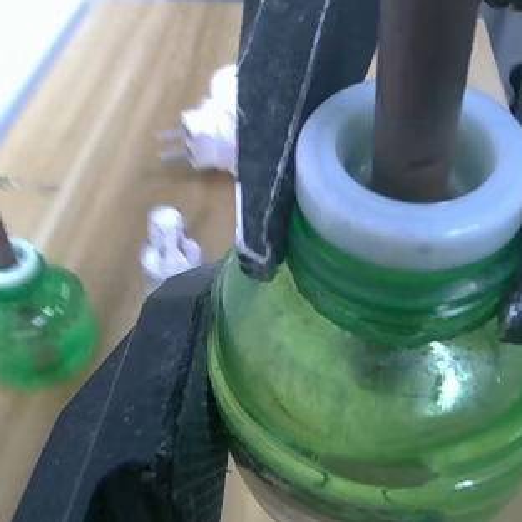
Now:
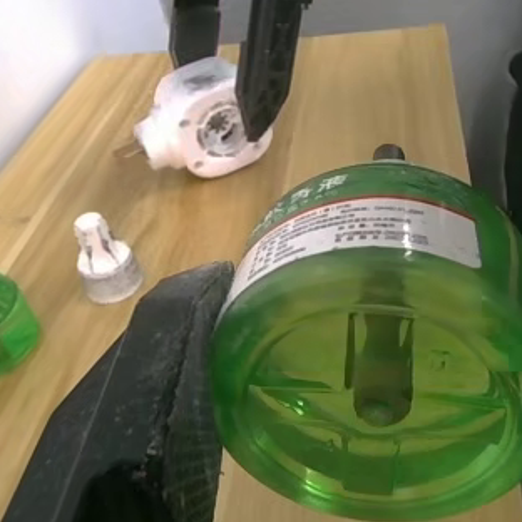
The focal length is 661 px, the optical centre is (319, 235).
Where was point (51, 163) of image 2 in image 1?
[72, 122]
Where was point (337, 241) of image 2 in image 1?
moved
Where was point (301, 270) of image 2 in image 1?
moved
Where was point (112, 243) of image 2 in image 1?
[186, 243]
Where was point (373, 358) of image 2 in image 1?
moved
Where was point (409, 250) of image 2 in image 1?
moved
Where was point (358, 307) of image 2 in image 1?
moved
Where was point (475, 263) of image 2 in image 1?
moved
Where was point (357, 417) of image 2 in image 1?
moved
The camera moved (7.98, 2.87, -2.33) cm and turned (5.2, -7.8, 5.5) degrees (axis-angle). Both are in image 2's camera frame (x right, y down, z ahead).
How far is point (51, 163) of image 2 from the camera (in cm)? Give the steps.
Same point in image 1: (72, 122)
Lens distortion: small
Without the rotation = (72, 122) rotated by (-5.2, 7.8, -5.5) degrees = (166, 205)
Disparity in x = 166 - 51 = 115 px
Pixels from centre = 166 - 319 = -153 px
Depth = (focal length * move right - pixels from centre * move ahead) / disparity = (661 * 7.98 - (-153) * (-2.33)) / 115 = (5274.78 - 356.49) / 115 = 4918.29 / 115 = 42.8 cm
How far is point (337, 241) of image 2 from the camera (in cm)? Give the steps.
Same point in image 1: it moved, so can't triangulate
Estimated depth: about 7.9 cm
